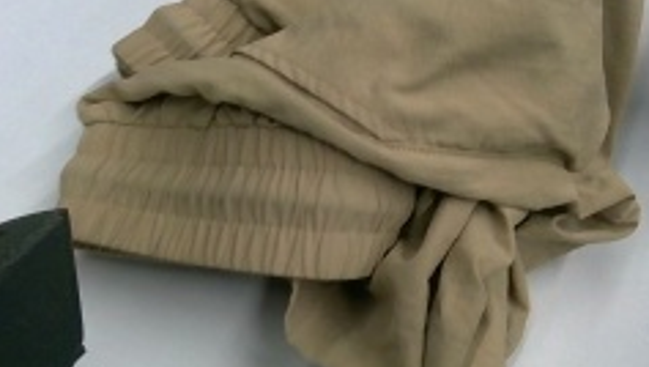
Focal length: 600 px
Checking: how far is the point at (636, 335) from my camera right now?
Close to 0.267 m.
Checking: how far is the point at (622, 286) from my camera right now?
Close to 0.281 m.
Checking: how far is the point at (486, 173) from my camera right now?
Close to 0.197 m.
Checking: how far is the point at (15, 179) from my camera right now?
Close to 0.256 m.
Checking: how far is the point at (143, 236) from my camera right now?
Close to 0.206 m.
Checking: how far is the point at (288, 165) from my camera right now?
Close to 0.191 m.
